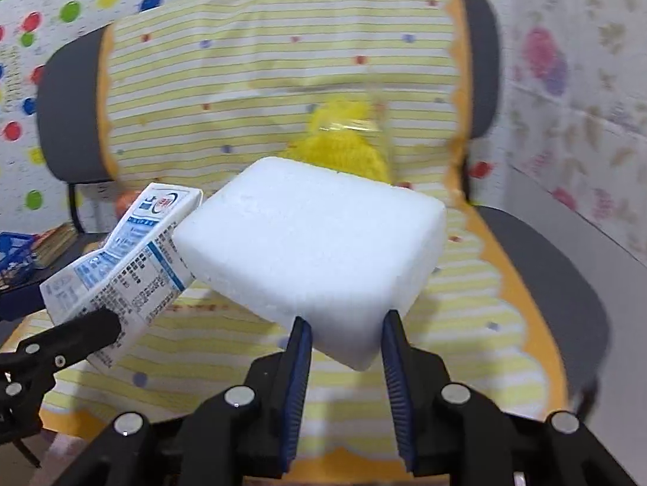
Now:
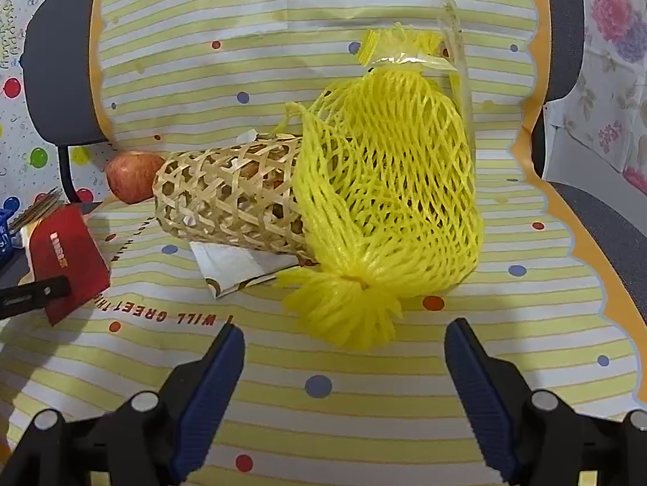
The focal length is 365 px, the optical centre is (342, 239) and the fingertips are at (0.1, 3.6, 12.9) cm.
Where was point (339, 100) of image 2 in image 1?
[297, 153]
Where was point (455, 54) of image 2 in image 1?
[385, 115]
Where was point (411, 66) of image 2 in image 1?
[346, 128]
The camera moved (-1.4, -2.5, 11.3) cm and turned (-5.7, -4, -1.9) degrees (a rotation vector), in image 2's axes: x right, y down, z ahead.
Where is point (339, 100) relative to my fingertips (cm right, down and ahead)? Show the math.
Match in image 1: (297, 153)
Lens distortion: too large to triangulate
Estimated depth: about 27.1 cm
Right of the camera: about -0.2 cm
Down from the camera: about -10.9 cm
Offset = (right, down, depth) - fingertips = (-0.2, -10.9, 27.1) - (0.1, 3.6, 12.9) = (-0.3, -14.5, 14.2) cm
Between the fingers? no
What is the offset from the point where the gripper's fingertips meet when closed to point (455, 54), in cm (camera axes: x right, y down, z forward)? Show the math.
Match in image 1: (385, 115)
Lens distortion: too large to triangulate
Estimated depth: about 22.9 cm
Right of the camera: about 8.1 cm
Down from the camera: about -13.3 cm
Offset = (right, down, depth) - fingertips = (8.1, -13.3, 22.9) - (0.1, 3.6, 12.9) = (8.0, -16.9, 10.0) cm
Between the fingers? no
